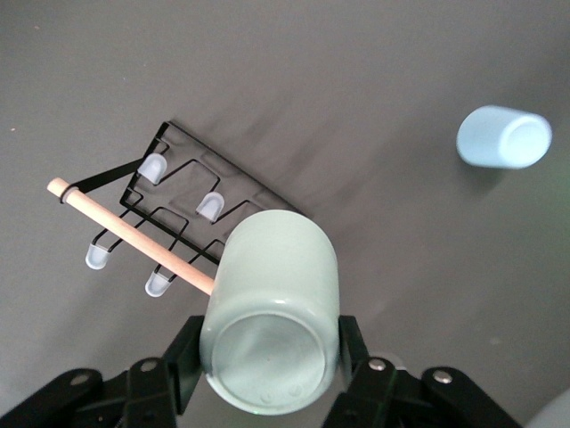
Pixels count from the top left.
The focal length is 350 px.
<question>Which one is more in the foreground, the pale green cup seen at (272, 312) or the wooden rod seen at (129, 234)?</question>
<answer>The pale green cup.</answer>
<question>For the spot at pixel (69, 399) and the spot at pixel (424, 334), which is farther from the camera?</question>
<answer>The spot at pixel (424, 334).</answer>
<question>Need the farther of the spot at pixel (257, 125) and the spot at pixel (147, 374) from the camera.</question>
<answer>The spot at pixel (257, 125).</answer>
<question>is the spot at pixel (79, 401) nearer to camera compared to the spot at pixel (477, 72)
Reply YES or NO.</question>
<answer>YES.</answer>
<question>Could you work out the distance between the pale green cup seen at (272, 312) and the wooden rod seen at (129, 234)? In metres, please.</question>
<answer>0.212 metres.</answer>
<question>Under 1.1 metres from the camera, the spot at pixel (438, 116)? Reply YES or NO.</question>
<answer>YES.</answer>
